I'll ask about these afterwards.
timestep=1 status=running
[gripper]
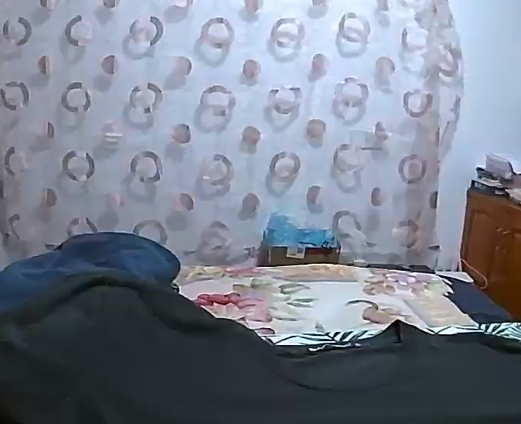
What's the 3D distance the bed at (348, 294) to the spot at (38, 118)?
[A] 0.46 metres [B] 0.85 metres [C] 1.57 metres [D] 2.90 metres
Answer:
[C]
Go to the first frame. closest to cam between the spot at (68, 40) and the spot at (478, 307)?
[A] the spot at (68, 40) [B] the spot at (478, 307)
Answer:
[B]
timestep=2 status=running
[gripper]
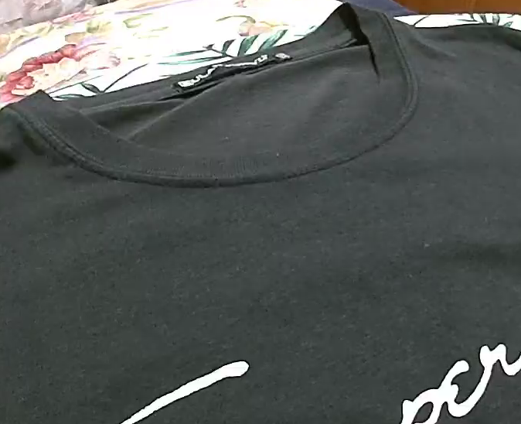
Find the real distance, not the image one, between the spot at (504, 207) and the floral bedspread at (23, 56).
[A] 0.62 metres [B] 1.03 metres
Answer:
[B]
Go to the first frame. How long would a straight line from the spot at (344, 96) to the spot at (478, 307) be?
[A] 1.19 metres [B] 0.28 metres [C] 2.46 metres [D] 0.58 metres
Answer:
[A]
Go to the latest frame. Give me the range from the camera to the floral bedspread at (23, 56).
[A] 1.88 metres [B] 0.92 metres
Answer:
[B]
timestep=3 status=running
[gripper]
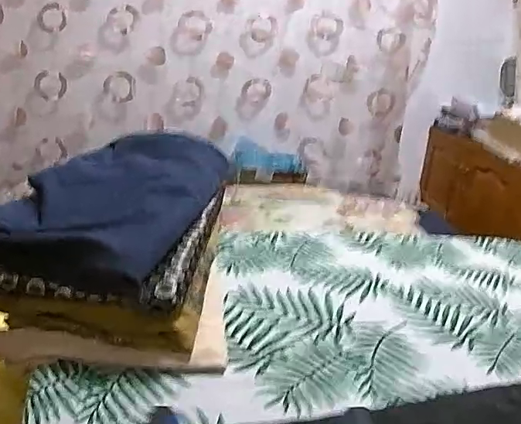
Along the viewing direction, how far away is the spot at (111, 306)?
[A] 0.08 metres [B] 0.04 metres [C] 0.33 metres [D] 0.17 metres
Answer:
[C]
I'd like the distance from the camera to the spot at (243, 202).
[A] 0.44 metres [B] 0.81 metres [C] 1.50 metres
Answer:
[C]
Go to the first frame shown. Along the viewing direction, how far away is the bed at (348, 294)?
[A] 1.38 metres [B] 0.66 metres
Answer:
[A]
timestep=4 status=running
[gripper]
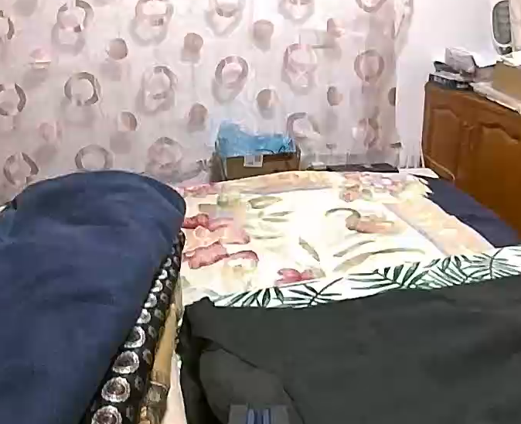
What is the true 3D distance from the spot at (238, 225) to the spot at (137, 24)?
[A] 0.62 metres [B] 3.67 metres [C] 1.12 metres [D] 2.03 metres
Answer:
[C]
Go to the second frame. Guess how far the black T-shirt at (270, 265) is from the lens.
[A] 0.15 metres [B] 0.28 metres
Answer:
[A]
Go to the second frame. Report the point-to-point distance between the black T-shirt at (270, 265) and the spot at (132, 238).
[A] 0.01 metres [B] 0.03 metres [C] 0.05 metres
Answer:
[C]
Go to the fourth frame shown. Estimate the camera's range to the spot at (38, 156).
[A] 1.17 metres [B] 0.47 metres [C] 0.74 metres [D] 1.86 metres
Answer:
[D]
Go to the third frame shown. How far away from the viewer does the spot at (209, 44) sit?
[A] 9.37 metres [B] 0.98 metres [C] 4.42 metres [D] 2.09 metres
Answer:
[D]
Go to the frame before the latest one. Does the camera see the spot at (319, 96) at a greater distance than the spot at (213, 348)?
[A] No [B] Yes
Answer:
[B]
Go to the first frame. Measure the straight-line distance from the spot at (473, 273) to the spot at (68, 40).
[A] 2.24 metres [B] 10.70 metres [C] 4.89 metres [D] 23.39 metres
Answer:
[A]
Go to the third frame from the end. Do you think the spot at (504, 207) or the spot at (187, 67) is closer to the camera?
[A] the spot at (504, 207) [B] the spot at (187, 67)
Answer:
[A]
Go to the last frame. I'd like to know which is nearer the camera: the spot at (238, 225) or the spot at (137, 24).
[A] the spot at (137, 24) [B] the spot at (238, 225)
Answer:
[B]
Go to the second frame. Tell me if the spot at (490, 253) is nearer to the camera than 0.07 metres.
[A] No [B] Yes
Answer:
[A]
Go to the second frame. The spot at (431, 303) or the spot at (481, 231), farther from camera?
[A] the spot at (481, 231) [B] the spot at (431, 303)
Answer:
[A]
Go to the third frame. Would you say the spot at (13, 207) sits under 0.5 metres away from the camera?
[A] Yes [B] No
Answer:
[A]
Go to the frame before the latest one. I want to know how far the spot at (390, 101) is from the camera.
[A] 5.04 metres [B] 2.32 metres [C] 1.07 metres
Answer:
[B]
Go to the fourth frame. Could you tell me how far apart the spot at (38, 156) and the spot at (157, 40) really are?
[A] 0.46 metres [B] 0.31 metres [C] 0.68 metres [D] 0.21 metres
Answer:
[C]
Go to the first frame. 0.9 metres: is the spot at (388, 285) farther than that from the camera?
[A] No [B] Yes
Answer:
[B]
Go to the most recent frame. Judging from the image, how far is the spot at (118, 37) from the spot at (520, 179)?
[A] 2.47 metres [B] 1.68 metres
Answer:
[B]
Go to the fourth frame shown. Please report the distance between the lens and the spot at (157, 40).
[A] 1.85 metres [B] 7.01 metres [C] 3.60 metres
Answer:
[A]
